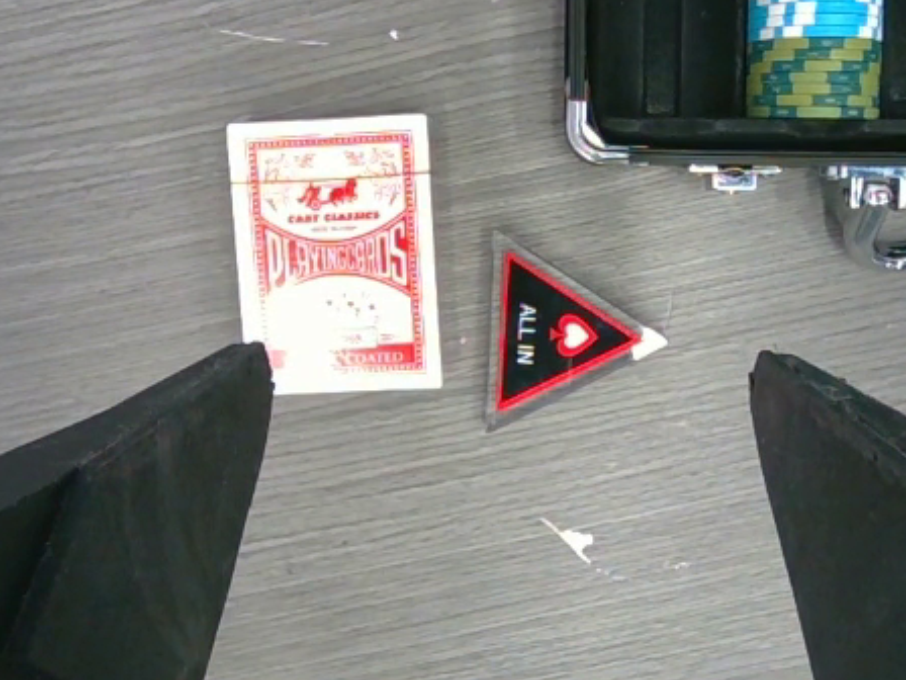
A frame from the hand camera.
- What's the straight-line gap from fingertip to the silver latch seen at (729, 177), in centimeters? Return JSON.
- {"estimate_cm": 14.2}
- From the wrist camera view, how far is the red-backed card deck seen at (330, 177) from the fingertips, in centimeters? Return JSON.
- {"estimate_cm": 15.5}
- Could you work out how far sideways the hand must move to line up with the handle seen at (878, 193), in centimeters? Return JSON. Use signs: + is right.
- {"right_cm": 11.4}
